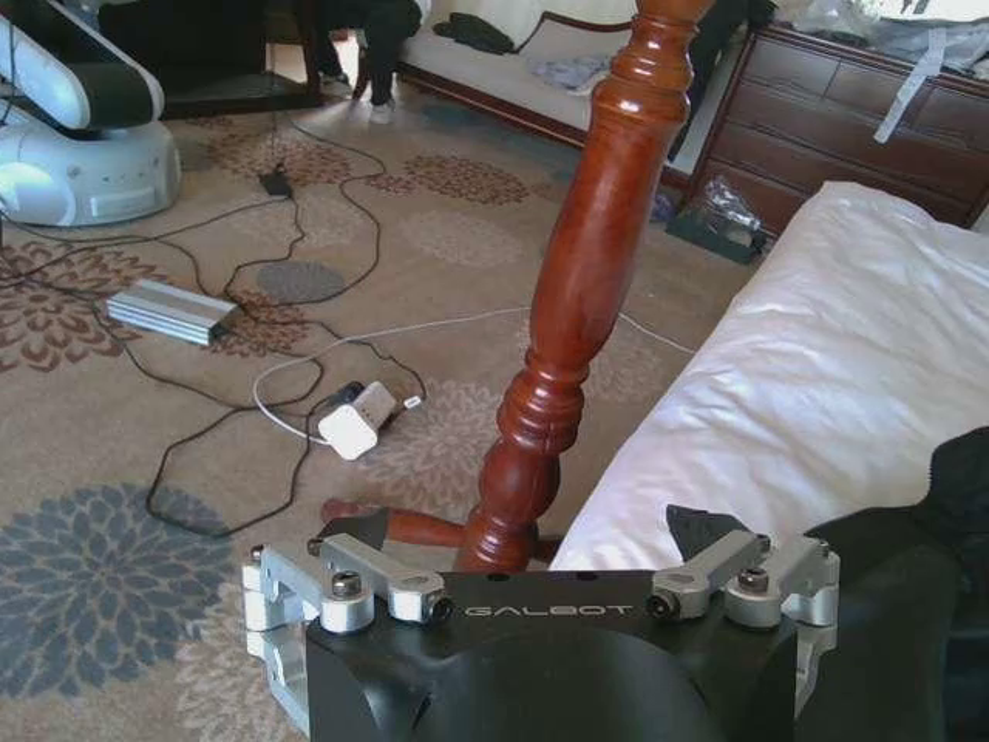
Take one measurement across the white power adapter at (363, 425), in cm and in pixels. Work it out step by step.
Physical size ≈ 9.6 cm
Endpoints: (348, 404), (376, 443)
Size in pixels = √((376 − 348)² + (443 − 404)²) = 48 px
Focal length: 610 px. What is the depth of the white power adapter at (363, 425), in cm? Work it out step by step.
Distance = focal length × physical size / size in pixels = 610 × 9.6 / 48 = 122.0 cm
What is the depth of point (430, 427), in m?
1.389
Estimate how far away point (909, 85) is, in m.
2.371
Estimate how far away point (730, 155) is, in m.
2.844
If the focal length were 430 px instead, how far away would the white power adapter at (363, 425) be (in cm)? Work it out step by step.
Distance = focal length × physical size / size in pixels = 430 × 9.6 / 48 = 86.0 cm
